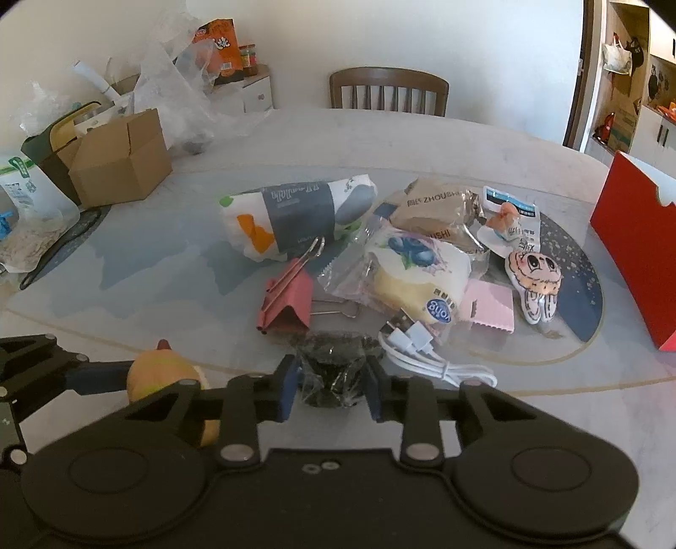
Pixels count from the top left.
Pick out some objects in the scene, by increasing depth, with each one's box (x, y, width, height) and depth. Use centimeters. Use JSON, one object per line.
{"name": "white USB cable", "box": [378, 322, 119, 65], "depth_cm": 17.1}
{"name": "packaged bread", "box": [365, 226, 107, 108], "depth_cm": 18.4}
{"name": "pink binder clip", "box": [257, 237, 68, 97], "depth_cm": 18.8}
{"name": "cartoon bunny keychain", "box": [505, 251, 57, 74], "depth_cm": 19.5}
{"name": "brown snack package", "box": [390, 178, 96, 76], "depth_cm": 24.0}
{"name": "brown cardboard box", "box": [69, 109, 103, 99], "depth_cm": 31.4}
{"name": "brown cardboard box", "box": [111, 74, 29, 21], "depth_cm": 58.7}
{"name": "brown snack package", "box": [193, 19, 52, 66], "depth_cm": 84.4}
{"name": "wooden chair", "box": [330, 67, 119, 50], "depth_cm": 96.3}

